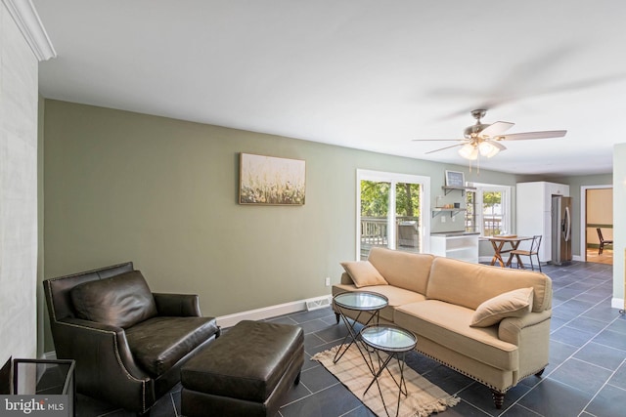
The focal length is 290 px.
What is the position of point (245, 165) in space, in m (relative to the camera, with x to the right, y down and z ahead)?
(-0.81, -0.52, 3.52)

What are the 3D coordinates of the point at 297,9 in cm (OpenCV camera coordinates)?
(-7, -97, 143)

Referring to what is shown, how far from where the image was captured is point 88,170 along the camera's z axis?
2.74 metres

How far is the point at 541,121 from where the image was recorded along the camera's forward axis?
10.3ft

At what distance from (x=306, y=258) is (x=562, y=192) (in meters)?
7.88

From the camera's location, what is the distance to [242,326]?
2.35 m

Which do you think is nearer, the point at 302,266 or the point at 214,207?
the point at 214,207

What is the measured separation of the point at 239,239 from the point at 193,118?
4.78 feet

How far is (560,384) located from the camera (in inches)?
90.6

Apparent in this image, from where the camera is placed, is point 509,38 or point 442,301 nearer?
point 509,38

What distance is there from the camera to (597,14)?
1432mm

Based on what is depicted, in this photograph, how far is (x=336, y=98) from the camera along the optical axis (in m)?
2.57

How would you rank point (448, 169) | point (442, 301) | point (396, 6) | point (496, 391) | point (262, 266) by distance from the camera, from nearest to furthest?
point (396, 6), point (496, 391), point (442, 301), point (262, 266), point (448, 169)

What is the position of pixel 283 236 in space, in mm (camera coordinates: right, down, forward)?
(-396, 376, 3885)

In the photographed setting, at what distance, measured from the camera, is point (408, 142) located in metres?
4.14

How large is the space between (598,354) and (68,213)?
513 cm

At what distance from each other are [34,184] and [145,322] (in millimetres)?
1316

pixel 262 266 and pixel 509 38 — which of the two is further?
pixel 262 266

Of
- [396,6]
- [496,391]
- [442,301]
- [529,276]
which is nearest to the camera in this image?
[396,6]

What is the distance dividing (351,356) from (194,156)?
2638 millimetres

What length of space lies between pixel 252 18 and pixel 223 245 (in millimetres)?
2499

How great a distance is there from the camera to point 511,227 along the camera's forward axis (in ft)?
25.1

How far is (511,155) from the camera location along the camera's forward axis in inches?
203
